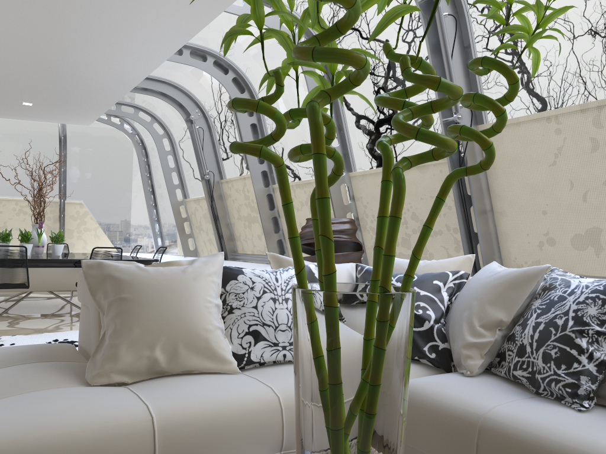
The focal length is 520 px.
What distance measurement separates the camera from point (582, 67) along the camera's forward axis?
325 cm

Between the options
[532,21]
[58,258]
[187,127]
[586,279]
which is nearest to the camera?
[586,279]

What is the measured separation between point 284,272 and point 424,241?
5.38 ft

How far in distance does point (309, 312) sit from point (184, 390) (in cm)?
122

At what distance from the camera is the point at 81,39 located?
16.4 feet

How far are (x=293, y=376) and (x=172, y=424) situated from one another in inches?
22.0

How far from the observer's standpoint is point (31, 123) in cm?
948

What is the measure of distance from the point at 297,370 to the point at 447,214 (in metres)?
3.74

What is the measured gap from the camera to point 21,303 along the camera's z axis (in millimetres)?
7917

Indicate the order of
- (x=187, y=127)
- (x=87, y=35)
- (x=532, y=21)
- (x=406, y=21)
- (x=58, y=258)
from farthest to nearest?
(x=187, y=127) → (x=58, y=258) → (x=87, y=35) → (x=406, y=21) → (x=532, y=21)

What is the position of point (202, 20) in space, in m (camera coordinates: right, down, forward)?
(-0.86, -1.77, 4.49)

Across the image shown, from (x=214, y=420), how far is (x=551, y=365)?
3.87 ft

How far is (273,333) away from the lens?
2242 mm

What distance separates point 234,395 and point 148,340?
0.41 m

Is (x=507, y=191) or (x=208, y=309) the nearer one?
(x=208, y=309)

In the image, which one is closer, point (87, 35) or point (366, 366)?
point (366, 366)

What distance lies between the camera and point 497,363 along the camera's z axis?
2.18m

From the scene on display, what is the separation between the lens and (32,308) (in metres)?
7.37

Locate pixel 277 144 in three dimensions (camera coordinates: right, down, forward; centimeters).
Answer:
(-30, -100, 634)

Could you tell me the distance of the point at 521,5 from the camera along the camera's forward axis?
3.47 m

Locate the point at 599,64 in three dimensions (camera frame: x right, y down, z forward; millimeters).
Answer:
(1787, -980, 3167)

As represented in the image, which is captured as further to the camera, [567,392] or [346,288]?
[567,392]

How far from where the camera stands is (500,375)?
2.11 metres
